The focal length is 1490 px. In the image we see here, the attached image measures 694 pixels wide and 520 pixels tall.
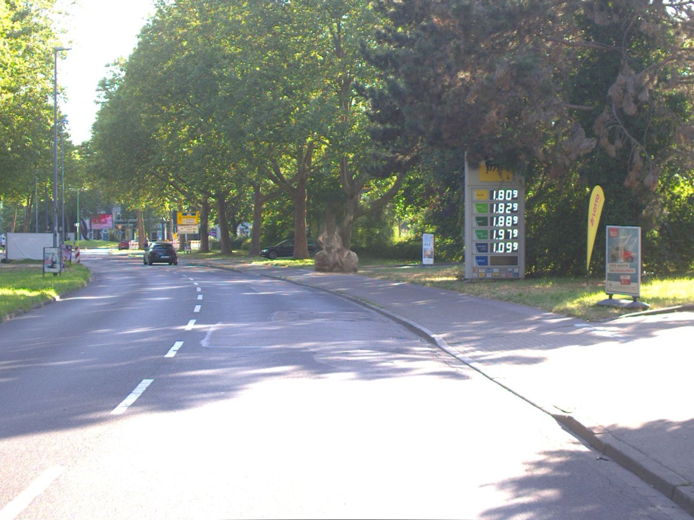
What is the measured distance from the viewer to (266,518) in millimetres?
8104

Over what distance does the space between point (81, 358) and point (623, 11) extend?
2340cm

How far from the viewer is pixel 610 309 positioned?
2703 cm

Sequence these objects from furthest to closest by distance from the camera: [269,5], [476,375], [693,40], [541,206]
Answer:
[269,5], [541,206], [693,40], [476,375]

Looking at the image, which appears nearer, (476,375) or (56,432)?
(56,432)

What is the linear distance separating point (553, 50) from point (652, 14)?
8.28ft

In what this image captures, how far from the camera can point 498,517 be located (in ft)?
27.1

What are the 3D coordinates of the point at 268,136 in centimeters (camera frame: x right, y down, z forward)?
(-395, -618, 7476)

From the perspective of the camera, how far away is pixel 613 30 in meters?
37.5

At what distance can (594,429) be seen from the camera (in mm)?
11744

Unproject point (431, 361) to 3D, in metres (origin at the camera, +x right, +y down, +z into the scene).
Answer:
(1.07, 1.27, 18.68)

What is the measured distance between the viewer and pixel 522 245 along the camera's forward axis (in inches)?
1739

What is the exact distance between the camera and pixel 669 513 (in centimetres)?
853

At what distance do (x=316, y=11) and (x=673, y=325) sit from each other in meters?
52.7

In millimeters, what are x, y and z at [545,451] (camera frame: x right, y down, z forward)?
(1446, 1389, 10858)

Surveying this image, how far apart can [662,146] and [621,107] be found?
4.63ft

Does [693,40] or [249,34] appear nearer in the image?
[693,40]

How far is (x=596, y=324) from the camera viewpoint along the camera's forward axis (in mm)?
24744

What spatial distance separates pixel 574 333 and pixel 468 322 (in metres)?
3.06

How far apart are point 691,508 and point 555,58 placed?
26.7 meters

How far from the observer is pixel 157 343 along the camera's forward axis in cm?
2144

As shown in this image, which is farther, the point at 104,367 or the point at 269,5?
the point at 269,5

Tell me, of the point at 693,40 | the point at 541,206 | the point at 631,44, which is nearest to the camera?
the point at 631,44
